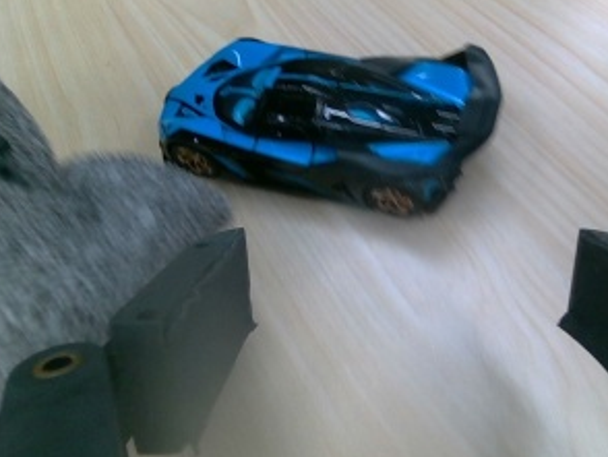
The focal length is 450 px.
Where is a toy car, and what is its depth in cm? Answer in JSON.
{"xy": [354, 131], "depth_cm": 16.9}
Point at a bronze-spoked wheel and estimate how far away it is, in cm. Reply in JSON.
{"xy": [191, 160], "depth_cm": 19.6}
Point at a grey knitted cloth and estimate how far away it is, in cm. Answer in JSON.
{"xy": [50, 247], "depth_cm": 11.7}
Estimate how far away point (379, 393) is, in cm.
14.8
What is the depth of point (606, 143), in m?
0.188
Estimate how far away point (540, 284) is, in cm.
16.0
